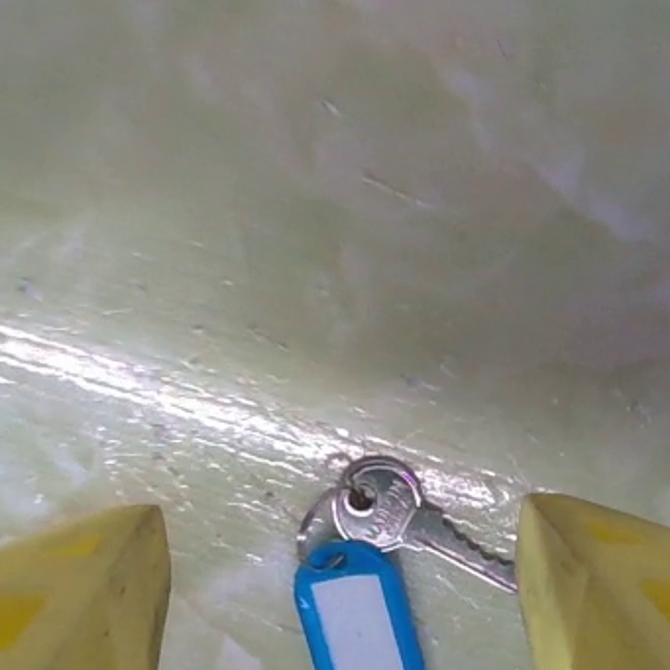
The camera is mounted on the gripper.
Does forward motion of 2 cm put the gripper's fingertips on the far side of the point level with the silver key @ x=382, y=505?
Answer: No.
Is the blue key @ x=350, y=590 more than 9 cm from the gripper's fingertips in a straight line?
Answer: No.
